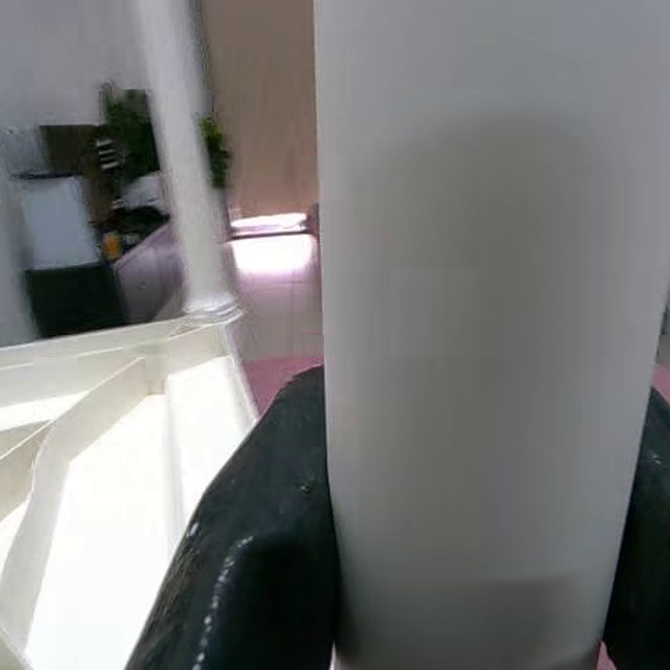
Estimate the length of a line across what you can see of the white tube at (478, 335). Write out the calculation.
Physical size: about 3.3 cm
Endpoints: (325, 335), (656, 335)
Size in the image = 656 - 325 = 331 px
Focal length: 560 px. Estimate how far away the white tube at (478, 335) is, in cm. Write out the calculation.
Depth = focal length * physical size / size in the image = 560 * 3.3 / 331 = 5.6 cm
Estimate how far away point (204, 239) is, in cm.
55.0
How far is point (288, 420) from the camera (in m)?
0.067
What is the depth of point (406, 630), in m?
0.061
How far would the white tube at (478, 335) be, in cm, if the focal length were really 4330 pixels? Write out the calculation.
Depth = focal length * physical size / size in the image = 4330 * 3.3 / 331 = 43.2 cm
